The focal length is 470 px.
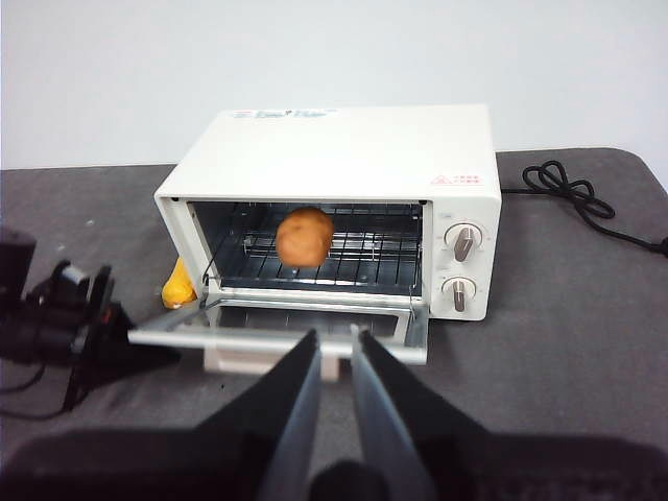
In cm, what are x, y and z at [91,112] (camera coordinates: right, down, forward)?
(-48.8, -26.6, 92.0)

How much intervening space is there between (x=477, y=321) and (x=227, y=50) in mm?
615

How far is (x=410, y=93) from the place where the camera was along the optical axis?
84.0 cm

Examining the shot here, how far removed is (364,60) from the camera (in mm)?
808

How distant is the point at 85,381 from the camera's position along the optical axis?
18.52 inches

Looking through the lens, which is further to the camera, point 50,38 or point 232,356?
point 50,38

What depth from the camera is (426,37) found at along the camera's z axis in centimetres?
77.4

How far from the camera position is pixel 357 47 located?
794mm

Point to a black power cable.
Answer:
(574,194)

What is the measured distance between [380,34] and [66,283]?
60.0 centimetres

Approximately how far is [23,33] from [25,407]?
0.663 meters

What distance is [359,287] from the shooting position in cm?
56.9

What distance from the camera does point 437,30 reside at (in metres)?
0.766

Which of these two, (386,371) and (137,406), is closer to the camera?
(386,371)

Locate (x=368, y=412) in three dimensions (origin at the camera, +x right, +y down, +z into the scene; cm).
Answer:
(0.6, 3.8, 10.9)

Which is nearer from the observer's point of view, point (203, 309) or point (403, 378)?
point (403, 378)

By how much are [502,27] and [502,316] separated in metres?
0.470

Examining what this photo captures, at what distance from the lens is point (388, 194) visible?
464 millimetres
